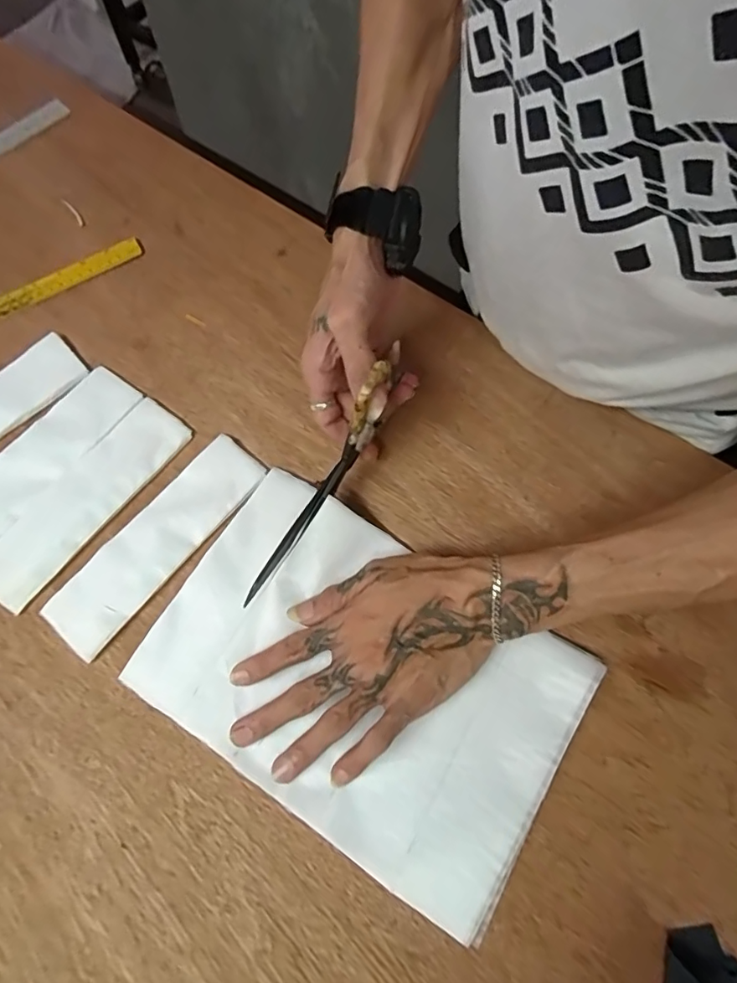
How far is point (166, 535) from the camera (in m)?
0.391
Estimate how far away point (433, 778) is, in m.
0.337
